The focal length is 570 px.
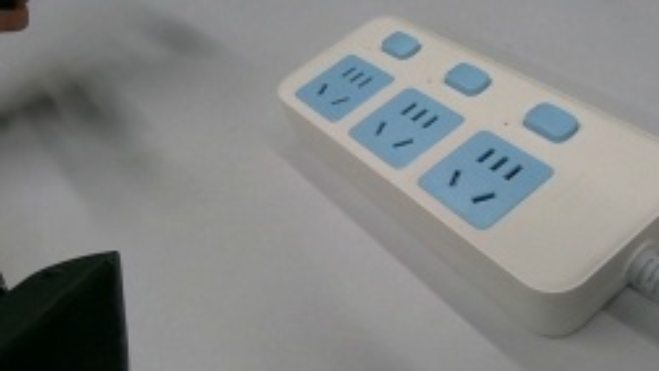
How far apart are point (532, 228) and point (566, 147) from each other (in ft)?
0.12

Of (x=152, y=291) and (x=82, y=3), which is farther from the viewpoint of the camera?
(x=82, y=3)

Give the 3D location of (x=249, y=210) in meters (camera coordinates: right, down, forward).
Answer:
(-0.036, 0.012, 0.261)

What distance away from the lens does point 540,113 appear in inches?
7.99

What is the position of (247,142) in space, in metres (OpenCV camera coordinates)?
(-0.042, -0.022, 0.296)

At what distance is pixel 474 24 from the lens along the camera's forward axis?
0.30m

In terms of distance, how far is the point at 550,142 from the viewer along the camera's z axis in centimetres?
19.5

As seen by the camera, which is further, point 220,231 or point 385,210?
point 220,231

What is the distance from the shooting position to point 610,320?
0.18 meters

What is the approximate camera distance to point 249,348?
0.21 m

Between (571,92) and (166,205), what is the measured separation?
0.20 metres

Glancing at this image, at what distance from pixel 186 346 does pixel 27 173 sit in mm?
186

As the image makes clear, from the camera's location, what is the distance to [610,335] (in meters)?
0.17

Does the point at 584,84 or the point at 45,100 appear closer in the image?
the point at 584,84

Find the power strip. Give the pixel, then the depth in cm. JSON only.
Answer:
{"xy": [487, 171], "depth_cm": 19.5}

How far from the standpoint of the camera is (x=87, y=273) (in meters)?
0.08

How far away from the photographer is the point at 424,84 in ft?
0.77

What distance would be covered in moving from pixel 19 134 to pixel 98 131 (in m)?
0.07
